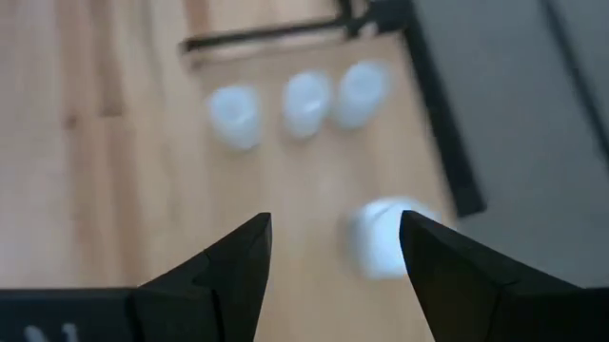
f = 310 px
Taking 10 inches as the threshold, is the point at x=170, y=116 beyond it from the camera? Answer yes or no.

Yes

Is the point at x=371, y=52 more than 4.9 inches from where the picture was taken? Answer yes or no.

Yes

Depth reading at the point at x=340, y=182? I need it in inches. Just the number.

10.5

which one is more distant the point at x=224, y=91 or the point at x=334, y=107

point at x=334, y=107

The point at x=296, y=129 — depth? I need it in inches. Just the number.

10.0

What depth would a depth sensor at the camera report for the point at x=323, y=94? I need it in inches. Just the number.

8.7

How far is the point at x=170, y=116 to the point at x=340, y=182? I need it in inches. Just the number.

10.8

